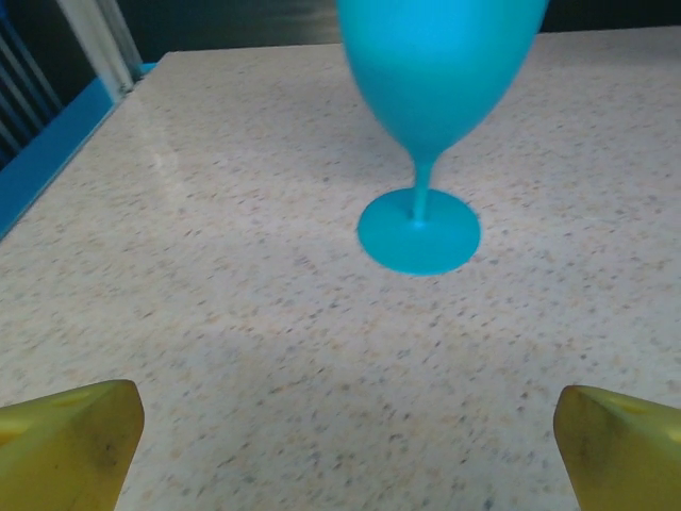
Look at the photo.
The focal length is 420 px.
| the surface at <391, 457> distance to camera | 6.8 in. |
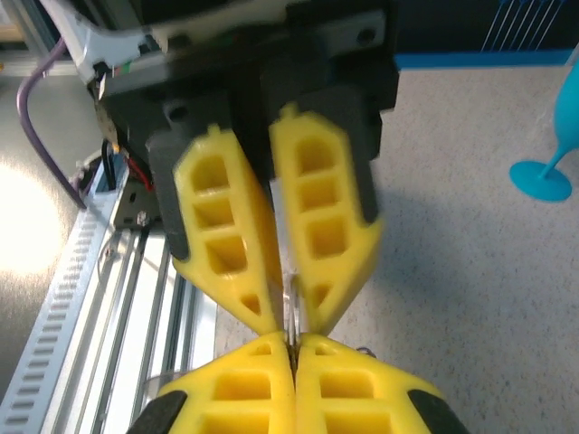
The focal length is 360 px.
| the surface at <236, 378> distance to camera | 2.8 in. |
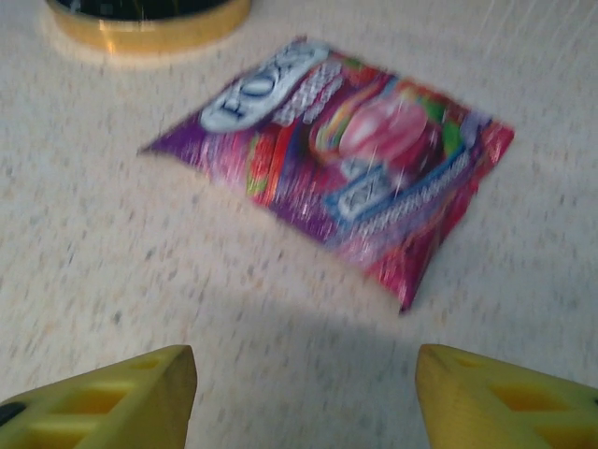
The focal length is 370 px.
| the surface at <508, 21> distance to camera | 12.3 in. |
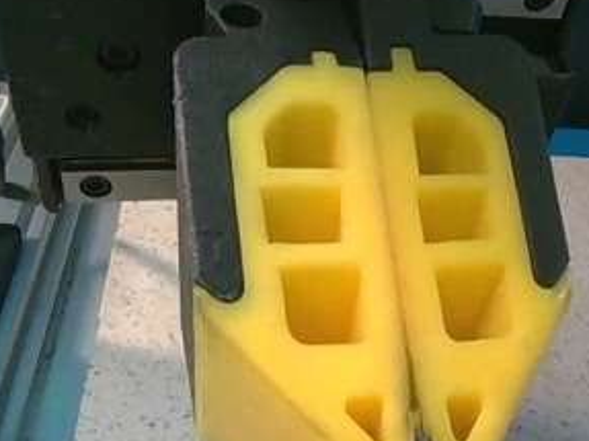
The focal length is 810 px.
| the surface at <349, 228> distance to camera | 4.1 in. |
